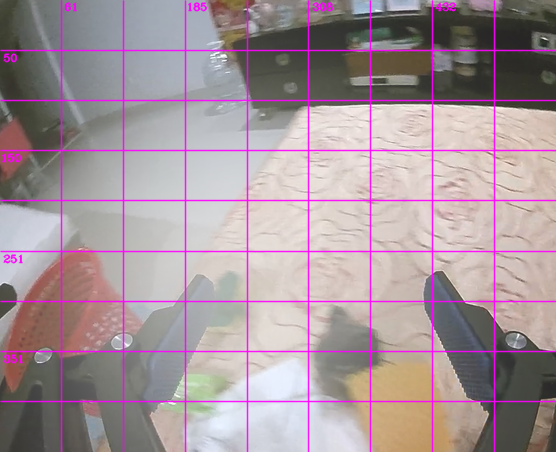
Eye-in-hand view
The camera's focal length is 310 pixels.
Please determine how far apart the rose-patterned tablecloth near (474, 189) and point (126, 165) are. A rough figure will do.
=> About 187 centimeters.
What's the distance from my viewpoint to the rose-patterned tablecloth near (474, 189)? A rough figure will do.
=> About 30 centimeters.
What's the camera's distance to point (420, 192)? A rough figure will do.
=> About 32 centimeters.
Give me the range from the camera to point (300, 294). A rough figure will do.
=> About 28 centimeters.
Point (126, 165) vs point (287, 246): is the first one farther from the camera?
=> Yes.
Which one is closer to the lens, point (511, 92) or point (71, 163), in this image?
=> Point (511, 92).
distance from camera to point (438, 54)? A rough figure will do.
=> About 108 centimeters.
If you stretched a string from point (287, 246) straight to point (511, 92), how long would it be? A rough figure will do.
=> About 110 centimeters.
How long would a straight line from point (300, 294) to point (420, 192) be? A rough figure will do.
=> About 18 centimeters.
